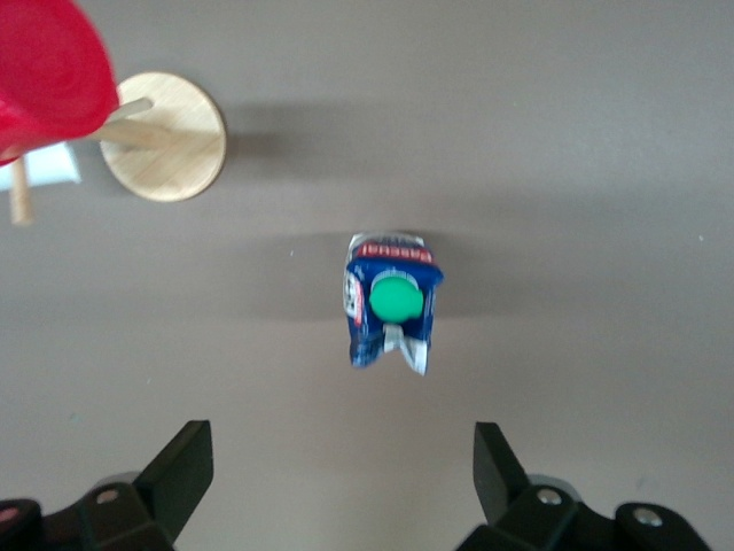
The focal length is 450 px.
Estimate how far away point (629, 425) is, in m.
0.536
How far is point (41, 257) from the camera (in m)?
0.479
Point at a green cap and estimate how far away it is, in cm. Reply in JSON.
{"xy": [396, 299], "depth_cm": 29.9}
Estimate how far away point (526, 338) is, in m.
0.509
